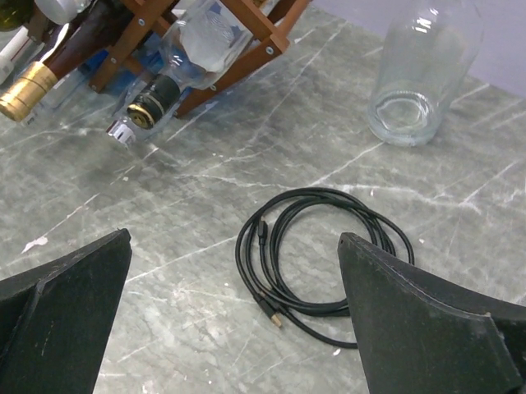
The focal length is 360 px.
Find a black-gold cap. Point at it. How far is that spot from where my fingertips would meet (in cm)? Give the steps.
Where the fingertips would meet: pixel (232, 240), depth ≈ 14.9 cm
Black-gold cap: pixel (161, 93), depth ≈ 32.8 cm
Forward = object depth - fingertip depth = 32.8 - 14.9 = 17.9 cm
Right of the fingertips ≈ -7.2 cm
Down from the fingertips ≈ -11.2 cm
Straight-line distance = √(forward² + right² + down²) = √(17.9² + (-7.2)² + (-11.2)²) = 22.3 cm
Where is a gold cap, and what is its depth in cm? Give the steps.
Location: (38, 80)
Opposite edges: (5, 115), (48, 69)
Apparent span = √((48 - 5)² + (115 - 69)²) = 63 px
Actual span ≈ 6.6 cm
Depth = focal length · actual span / apparent span = 360 · 6.6 / 63 = 37.7 cm
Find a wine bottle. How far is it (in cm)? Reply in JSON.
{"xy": [93, 30], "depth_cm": 40.3}
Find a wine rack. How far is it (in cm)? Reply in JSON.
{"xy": [154, 18], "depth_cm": 37.8}
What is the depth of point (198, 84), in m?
0.369
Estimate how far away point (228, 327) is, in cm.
36.3
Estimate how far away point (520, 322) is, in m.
0.050
